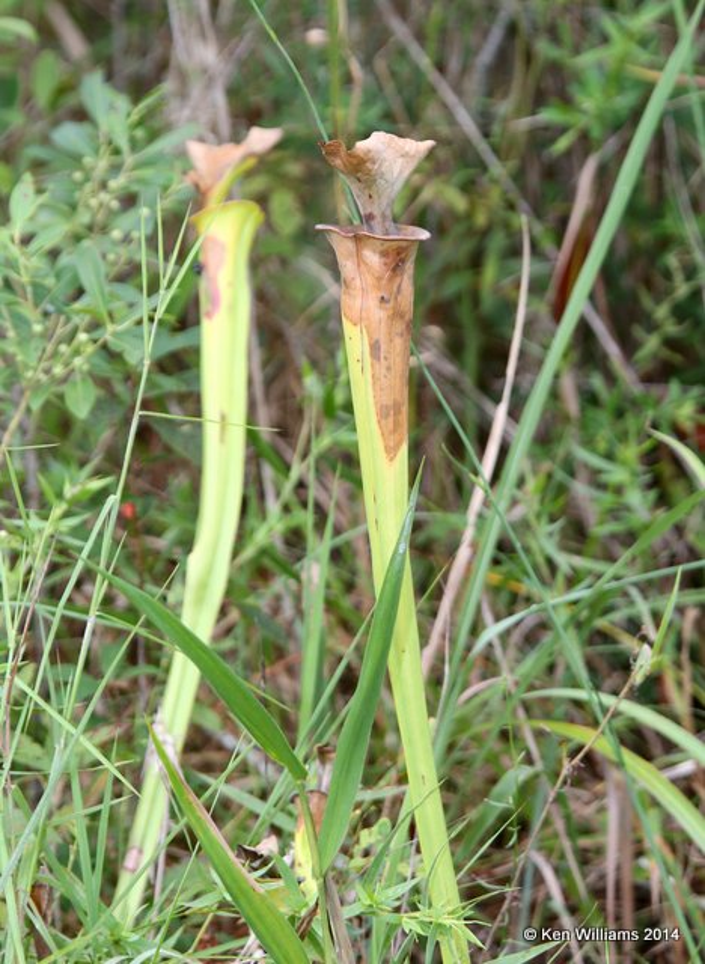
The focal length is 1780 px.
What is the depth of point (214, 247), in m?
1.46
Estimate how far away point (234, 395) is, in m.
1.48
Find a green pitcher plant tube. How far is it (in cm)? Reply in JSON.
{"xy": [384, 451], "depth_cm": 115.2}
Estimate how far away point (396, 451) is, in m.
1.15
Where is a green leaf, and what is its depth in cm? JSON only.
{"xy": [363, 701], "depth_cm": 105.1}
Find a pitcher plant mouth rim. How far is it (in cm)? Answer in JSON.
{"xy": [377, 235], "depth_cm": 111.5}
